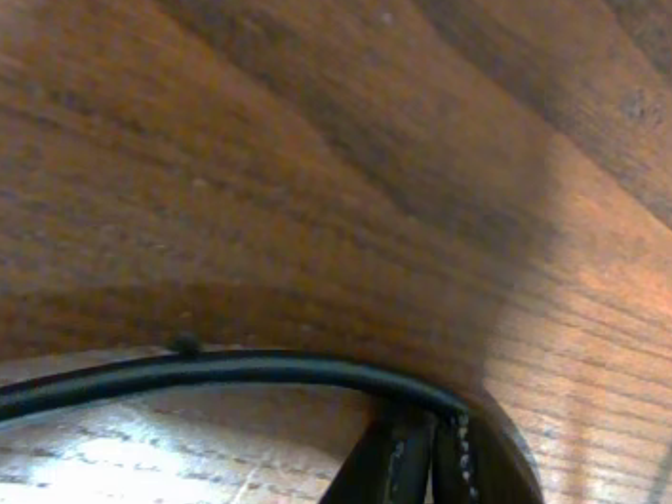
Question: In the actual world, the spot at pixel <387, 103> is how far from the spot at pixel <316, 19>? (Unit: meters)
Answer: 0.013

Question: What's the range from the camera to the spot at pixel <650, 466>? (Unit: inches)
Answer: 4.8

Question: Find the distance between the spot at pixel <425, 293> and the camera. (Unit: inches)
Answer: 3.4

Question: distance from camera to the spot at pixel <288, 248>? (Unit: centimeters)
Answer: 7.7

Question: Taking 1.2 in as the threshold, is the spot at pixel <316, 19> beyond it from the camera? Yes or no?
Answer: Yes.

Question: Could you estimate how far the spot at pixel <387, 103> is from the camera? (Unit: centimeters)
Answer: 7.2

